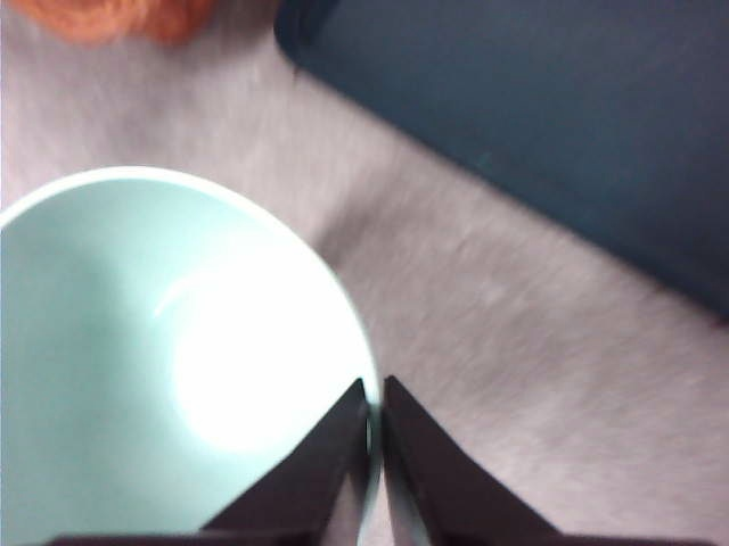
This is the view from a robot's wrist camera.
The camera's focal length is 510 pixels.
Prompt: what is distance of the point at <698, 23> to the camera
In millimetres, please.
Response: 216 millimetres, roughly.

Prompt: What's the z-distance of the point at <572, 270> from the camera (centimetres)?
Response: Looks like 21.4 centimetres.

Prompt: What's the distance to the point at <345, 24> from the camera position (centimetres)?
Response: 25.2 centimetres, roughly.

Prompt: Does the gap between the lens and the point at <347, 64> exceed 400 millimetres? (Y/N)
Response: N

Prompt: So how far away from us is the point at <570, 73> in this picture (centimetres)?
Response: Around 22.4 centimetres.

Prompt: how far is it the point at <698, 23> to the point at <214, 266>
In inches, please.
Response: About 8.7 inches, straight-line.

